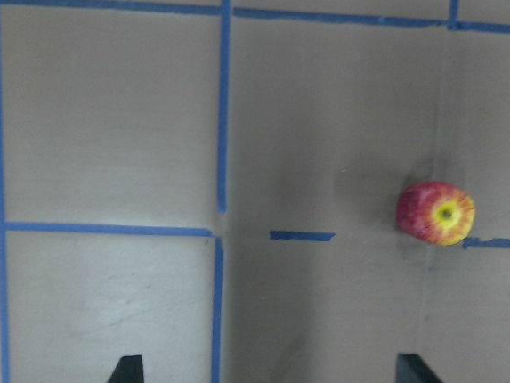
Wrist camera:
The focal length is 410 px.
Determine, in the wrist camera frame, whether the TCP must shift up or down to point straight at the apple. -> up
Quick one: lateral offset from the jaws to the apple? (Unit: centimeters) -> right 17.9 cm
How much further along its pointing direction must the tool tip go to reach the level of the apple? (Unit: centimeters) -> about 24.9 cm
